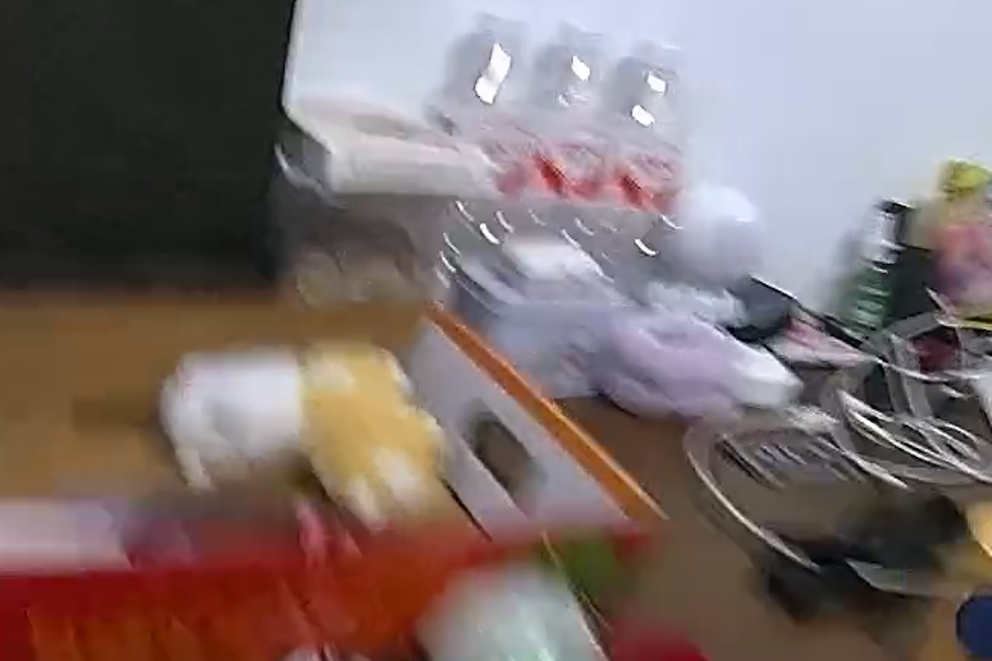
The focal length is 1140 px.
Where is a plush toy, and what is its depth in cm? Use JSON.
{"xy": [375, 450], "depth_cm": 50.7}
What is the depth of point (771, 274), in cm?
88.7
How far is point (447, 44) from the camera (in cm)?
72.9
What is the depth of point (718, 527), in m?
0.579
